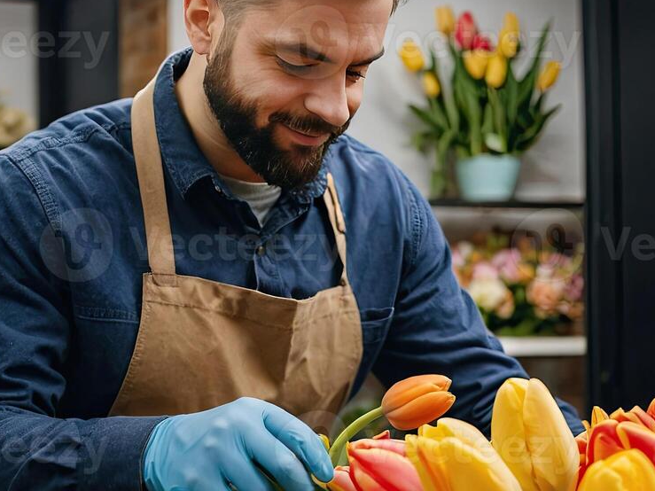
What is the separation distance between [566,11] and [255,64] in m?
1.99

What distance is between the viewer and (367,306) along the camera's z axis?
143 centimetres

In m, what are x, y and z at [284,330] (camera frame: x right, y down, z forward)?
(-0.05, 0.10, 1.32)

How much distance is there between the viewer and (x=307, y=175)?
1246 millimetres

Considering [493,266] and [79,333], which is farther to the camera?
[493,266]

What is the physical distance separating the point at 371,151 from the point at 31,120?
4.61 ft

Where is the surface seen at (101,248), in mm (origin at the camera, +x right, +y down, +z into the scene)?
(-252, 3, 1238)

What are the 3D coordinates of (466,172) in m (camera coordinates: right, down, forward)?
(0.33, -0.17, 2.68)

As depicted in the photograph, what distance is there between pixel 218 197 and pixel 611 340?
1392mm

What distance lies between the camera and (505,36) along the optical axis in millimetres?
2666

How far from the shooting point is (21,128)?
268 centimetres

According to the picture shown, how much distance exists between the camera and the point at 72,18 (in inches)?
110

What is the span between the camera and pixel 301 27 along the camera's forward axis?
1131 millimetres

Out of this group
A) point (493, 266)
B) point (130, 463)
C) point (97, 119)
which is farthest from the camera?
point (493, 266)

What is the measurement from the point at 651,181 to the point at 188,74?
1.39 meters

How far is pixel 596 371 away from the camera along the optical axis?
243cm

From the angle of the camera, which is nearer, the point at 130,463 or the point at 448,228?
the point at 130,463

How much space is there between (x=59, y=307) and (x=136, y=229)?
13cm

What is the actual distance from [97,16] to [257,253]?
160cm

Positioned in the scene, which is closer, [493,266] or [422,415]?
[422,415]

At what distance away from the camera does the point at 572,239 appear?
2983 millimetres

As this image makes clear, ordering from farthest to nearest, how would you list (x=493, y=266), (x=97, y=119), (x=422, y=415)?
(x=493, y=266) > (x=97, y=119) > (x=422, y=415)

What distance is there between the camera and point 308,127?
1.19 meters
